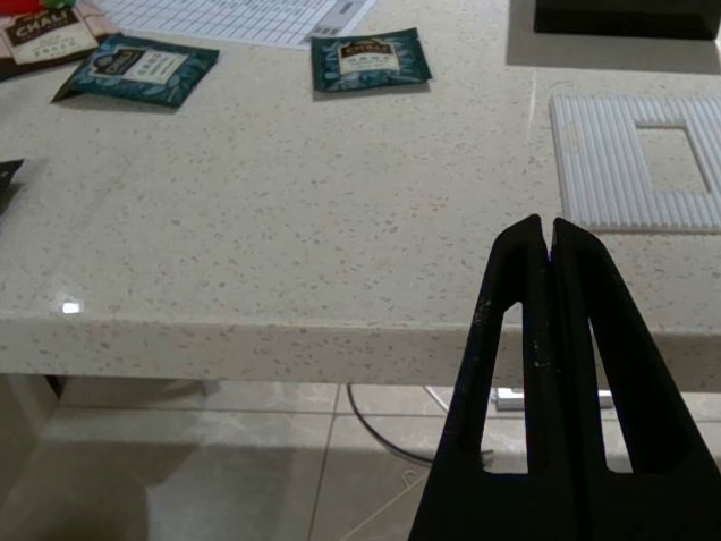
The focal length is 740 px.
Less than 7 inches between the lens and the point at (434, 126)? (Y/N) N.
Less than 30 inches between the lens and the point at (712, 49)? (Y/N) Y.
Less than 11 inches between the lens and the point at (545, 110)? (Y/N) N.
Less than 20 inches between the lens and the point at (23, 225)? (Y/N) Y.
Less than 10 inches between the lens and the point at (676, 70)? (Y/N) N.
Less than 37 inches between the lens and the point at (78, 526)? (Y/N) N.
